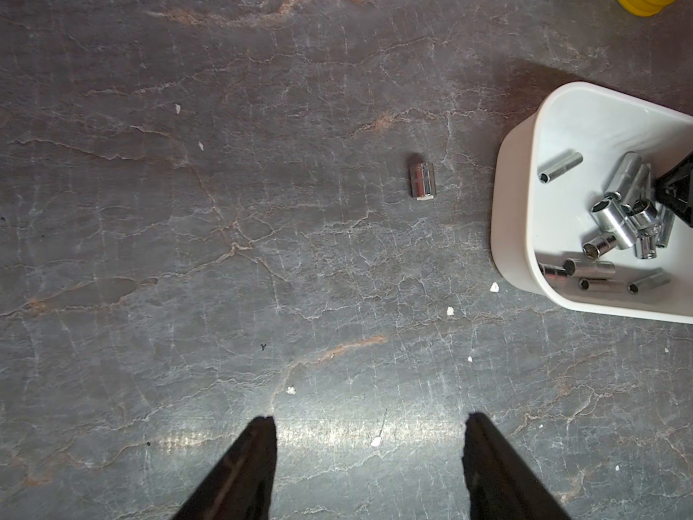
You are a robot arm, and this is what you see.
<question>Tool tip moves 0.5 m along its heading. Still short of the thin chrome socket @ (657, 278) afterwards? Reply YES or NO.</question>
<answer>NO</answer>
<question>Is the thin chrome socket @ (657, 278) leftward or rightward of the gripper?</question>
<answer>Right</answer>
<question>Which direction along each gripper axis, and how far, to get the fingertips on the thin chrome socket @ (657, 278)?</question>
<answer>0.294 m to the right; 0.098 m down; 0.226 m forward</answer>
